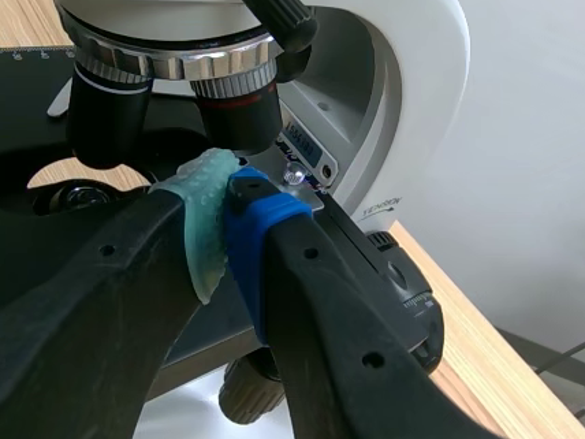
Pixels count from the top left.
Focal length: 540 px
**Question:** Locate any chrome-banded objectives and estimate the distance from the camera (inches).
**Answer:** [237, 105], 6.6 in

